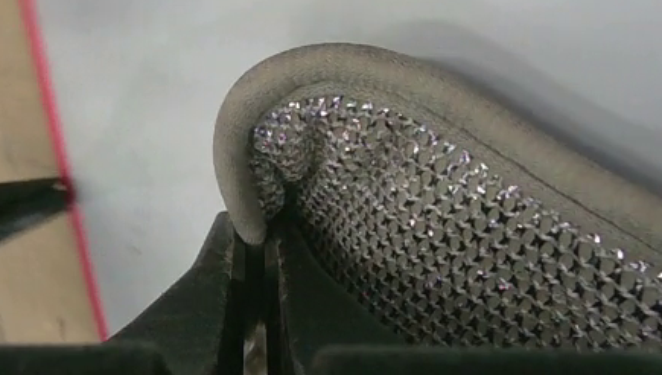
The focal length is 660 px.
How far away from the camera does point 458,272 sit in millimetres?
113

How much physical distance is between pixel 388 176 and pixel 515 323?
1.23 inches

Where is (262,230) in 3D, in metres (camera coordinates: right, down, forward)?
(-0.013, 0.008, 0.124)

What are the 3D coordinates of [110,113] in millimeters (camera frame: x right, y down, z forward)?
(-67, -22, 194)

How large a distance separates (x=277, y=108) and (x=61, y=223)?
169 mm

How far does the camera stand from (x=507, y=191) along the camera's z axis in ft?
0.338

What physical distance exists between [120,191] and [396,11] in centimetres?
12.4

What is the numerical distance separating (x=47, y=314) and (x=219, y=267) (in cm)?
23.6

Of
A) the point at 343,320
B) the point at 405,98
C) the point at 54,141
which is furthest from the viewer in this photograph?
the point at 54,141

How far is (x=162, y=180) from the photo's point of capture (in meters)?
0.188

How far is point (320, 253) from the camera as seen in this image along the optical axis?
0.129m

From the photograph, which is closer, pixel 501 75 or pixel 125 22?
pixel 501 75

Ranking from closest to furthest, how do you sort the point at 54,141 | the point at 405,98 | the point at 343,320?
the point at 343,320
the point at 405,98
the point at 54,141

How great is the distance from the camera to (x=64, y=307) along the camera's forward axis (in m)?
0.284

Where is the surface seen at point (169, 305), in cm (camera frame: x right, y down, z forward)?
(-2.2, 1.6, 8.9)

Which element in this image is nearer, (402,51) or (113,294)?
(402,51)

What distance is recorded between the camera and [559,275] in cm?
10.3

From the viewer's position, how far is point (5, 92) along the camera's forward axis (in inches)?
9.74

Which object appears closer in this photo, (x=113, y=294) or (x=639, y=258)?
(x=639, y=258)

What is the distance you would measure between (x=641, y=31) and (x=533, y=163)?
0.074 ft

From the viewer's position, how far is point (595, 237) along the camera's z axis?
97 mm

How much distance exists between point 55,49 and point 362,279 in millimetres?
137

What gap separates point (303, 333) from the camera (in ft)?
0.265
